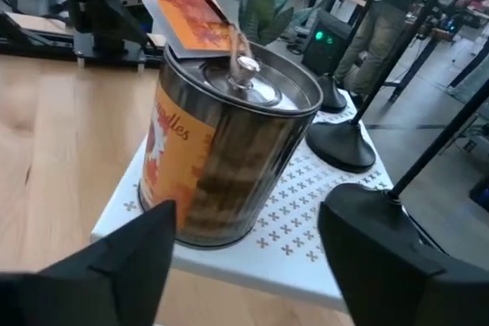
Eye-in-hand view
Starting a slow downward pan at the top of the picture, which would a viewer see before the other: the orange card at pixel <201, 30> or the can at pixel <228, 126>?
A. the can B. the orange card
B.

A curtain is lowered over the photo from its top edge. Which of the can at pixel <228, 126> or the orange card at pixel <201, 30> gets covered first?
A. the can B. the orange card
B.

